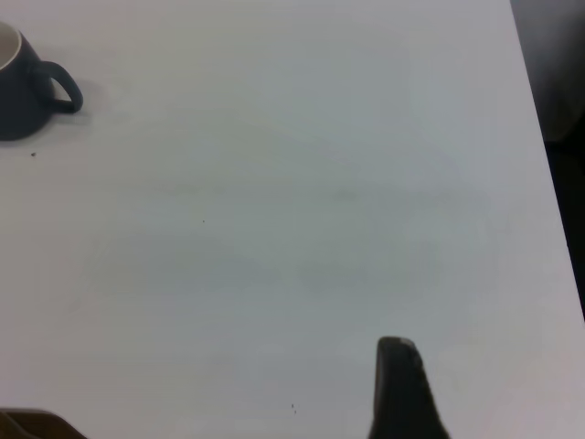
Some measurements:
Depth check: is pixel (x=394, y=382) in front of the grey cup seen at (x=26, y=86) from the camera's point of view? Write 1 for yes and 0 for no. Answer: 1
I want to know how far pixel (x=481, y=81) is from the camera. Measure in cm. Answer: Around 62.2 centimeters.
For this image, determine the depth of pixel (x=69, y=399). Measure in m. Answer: I'd say 0.449 meters.
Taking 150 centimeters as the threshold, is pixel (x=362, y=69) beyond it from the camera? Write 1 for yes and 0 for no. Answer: 0
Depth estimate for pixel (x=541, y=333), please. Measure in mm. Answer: Pixel (x=541, y=333) sits about 482 millimeters away.
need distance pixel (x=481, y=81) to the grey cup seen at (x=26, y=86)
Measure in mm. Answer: My estimate is 470 millimeters.
